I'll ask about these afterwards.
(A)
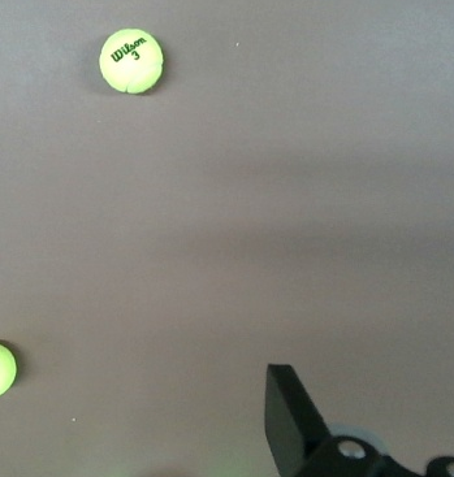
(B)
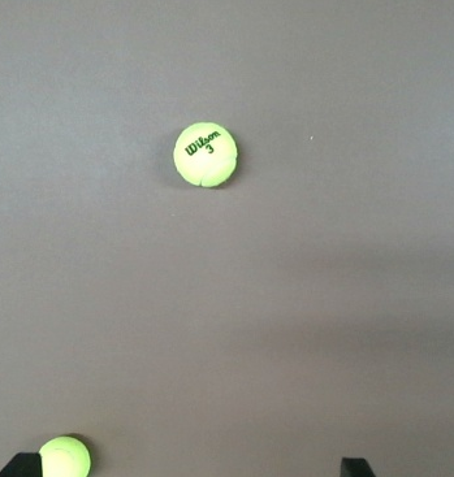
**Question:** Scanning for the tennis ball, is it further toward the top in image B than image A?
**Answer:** No

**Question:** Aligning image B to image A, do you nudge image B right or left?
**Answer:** Left

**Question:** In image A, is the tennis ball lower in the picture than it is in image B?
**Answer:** No

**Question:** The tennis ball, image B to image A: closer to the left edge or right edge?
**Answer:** Left edge

